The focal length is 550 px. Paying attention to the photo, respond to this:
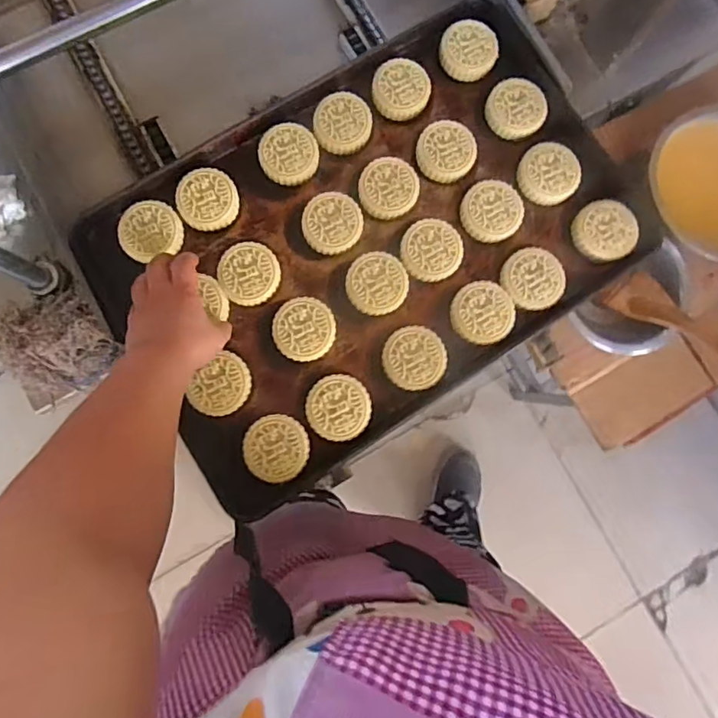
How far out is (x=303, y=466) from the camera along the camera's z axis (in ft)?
2.016

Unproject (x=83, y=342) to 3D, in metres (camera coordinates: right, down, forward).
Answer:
(-0.308, -0.022, 0.607)

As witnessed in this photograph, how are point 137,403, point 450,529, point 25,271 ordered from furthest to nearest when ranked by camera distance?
1. point 450,529
2. point 25,271
3. point 137,403

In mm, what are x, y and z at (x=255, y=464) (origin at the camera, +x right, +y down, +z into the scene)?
(-112, 109, 608)

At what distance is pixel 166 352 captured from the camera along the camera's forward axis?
45.9 centimetres

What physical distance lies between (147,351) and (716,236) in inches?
31.74

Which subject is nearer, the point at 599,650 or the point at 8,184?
the point at 8,184

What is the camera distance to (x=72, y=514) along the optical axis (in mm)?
298

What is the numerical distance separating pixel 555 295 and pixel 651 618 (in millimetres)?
1085

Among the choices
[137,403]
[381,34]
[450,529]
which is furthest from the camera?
[450,529]

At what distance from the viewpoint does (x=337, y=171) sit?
2.154 feet

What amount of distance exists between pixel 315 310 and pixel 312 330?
2.4 centimetres

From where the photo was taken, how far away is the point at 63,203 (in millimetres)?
724

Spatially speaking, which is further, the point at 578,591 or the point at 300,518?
the point at 578,591

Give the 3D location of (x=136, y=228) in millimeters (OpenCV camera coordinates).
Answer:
(-256, -152, 610)

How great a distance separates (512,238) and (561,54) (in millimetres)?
311

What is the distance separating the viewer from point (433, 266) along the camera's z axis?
636 millimetres

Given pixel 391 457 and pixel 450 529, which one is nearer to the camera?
pixel 450 529

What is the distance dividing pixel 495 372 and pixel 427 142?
79.2 centimetres

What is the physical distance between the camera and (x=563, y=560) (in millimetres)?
1380

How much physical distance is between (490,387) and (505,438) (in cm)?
13.2

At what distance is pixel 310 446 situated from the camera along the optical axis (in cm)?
62.0

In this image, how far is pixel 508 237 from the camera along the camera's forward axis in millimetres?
652
